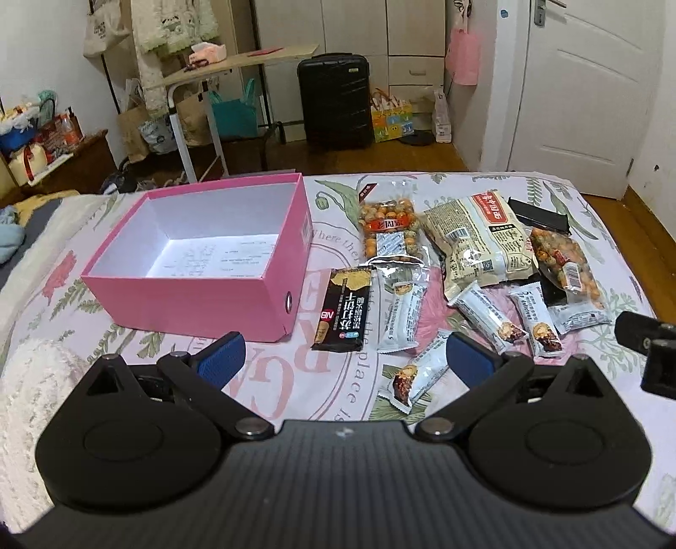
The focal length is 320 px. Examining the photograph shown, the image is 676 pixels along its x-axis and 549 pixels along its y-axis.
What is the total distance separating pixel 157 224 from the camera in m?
0.50

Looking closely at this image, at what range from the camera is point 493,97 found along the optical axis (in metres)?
1.10

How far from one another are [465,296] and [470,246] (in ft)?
0.22

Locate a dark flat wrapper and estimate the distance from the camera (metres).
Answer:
(539, 216), 0.463 metres

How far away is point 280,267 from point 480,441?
29.2cm

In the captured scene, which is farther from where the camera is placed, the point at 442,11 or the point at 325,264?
the point at 442,11

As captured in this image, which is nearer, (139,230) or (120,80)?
(139,230)

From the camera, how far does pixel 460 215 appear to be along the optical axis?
42.7 centimetres

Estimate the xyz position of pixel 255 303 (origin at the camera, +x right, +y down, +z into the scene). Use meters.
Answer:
(-0.086, 0.042, 0.308)

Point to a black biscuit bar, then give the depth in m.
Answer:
(344, 311), 0.362 m

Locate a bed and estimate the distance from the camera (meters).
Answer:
(347, 393), 0.304 meters

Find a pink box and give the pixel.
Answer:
[203,296]

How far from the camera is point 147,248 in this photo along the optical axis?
0.47 meters

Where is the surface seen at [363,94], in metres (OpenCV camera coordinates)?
(0.111, -0.866, 1.476)

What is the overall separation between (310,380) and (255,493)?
0.29 meters

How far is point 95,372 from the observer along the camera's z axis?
74 millimetres

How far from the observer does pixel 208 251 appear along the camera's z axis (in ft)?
1.62

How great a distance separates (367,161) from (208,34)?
1154mm

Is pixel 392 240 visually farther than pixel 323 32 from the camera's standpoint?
No

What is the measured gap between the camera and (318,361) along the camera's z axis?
1.101ft

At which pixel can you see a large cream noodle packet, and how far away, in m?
[482, 241], 0.387 m

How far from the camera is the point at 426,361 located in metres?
0.30
